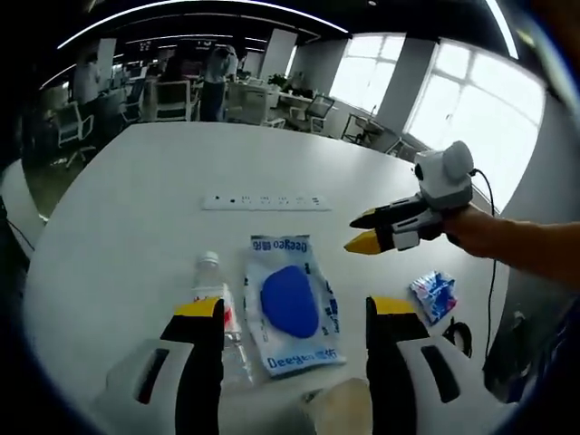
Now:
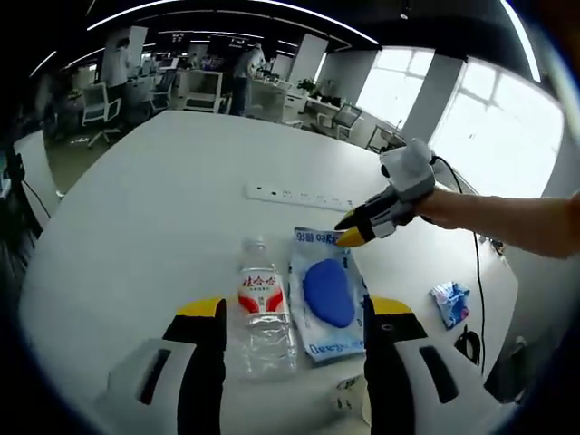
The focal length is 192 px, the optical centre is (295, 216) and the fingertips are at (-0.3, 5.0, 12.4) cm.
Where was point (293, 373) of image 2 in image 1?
[250, 388]
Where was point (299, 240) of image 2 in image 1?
[256, 249]
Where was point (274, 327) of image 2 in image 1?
[226, 344]
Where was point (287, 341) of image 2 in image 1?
[239, 358]
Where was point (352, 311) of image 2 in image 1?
[316, 319]
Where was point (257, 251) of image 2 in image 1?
[208, 267]
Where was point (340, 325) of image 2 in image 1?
[303, 336]
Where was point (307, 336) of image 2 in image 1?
[265, 350]
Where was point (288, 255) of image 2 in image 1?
[244, 266]
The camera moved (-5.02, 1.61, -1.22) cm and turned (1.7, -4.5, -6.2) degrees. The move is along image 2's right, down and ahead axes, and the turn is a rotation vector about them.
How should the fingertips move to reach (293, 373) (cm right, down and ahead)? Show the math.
Same point in image 1: (250, 388)
Lens distortion: too large to triangulate
Depth by eye ≈ 16.0 cm
Right of the camera ≈ -0.2 cm
Down from the camera ≈ 17.6 cm
Offset = (right, down, depth) - fingertips = (-0.2, 17.6, 16.0) - (-0.3, 5.0, 12.4) = (0.1, 12.6, 3.6) cm
Would closing now pinch that exact spot? no
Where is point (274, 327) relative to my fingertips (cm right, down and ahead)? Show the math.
Same point in image 1: (226, 344)
Lens distortion: too large to triangulate
Depth by eye ≈ 15.7 cm
Right of the camera ≈ -2.0 cm
Down from the camera ≈ 10.4 cm
Offset = (right, down, depth) - fingertips = (-2.0, 10.4, 15.7) - (-0.3, 5.0, 12.4) = (-1.7, 5.4, 3.3) cm
Would closing now pinch that exact spot? no
